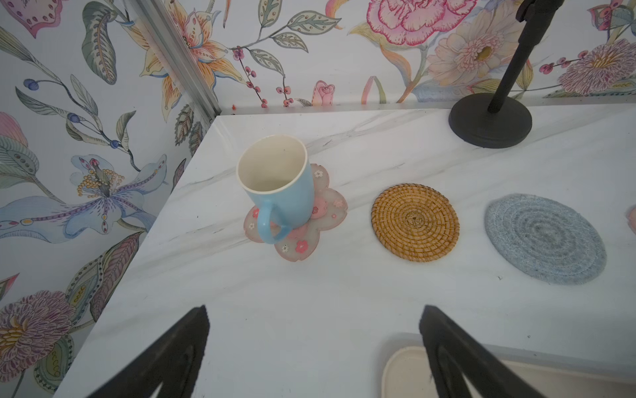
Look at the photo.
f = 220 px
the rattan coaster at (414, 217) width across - 11 cm.
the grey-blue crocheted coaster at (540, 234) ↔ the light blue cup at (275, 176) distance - 33 cm.
